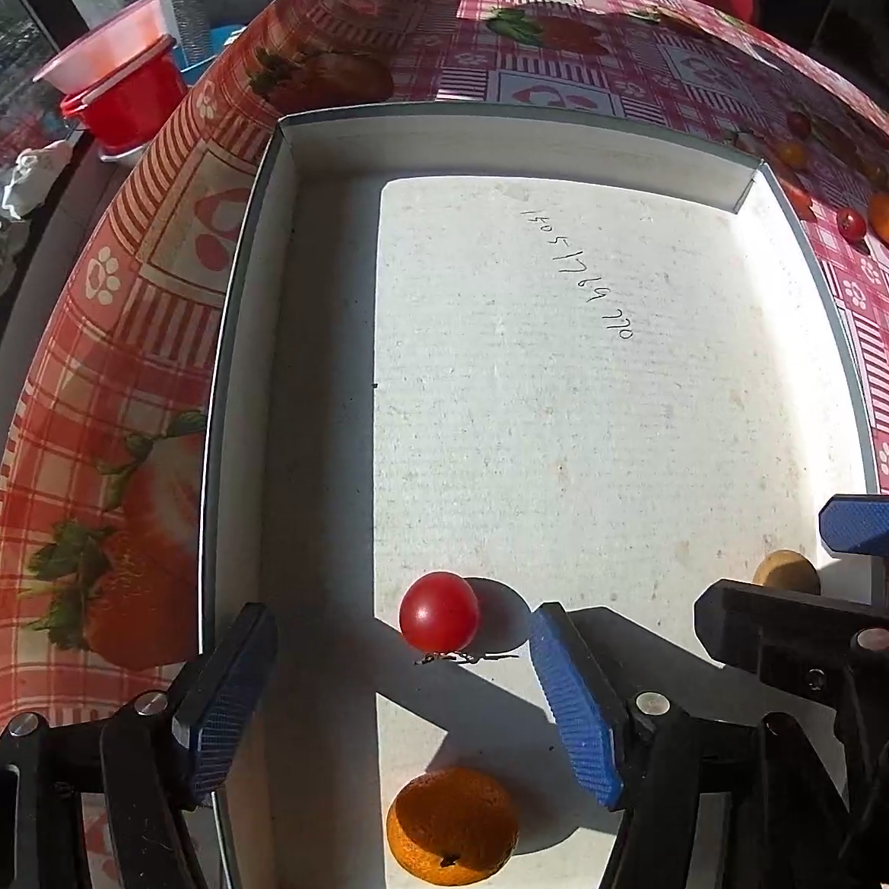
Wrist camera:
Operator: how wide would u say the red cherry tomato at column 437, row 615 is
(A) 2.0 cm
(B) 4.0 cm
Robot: A
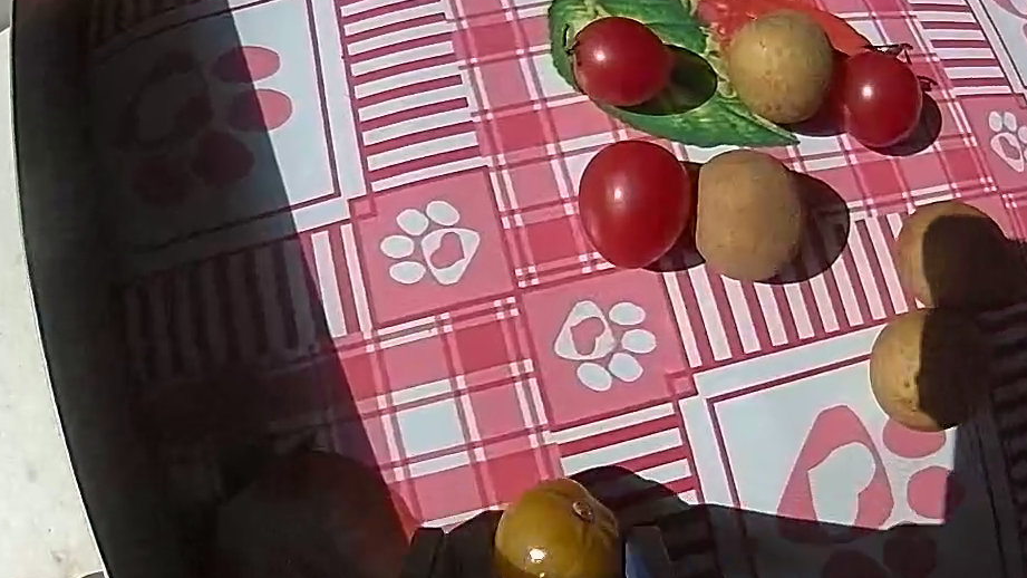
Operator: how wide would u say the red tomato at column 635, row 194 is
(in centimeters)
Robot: 2.1 cm
